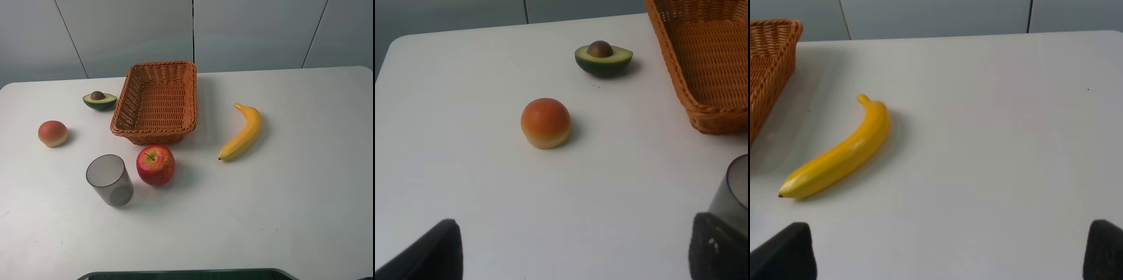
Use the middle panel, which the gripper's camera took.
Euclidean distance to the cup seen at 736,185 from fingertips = 10.4 inches
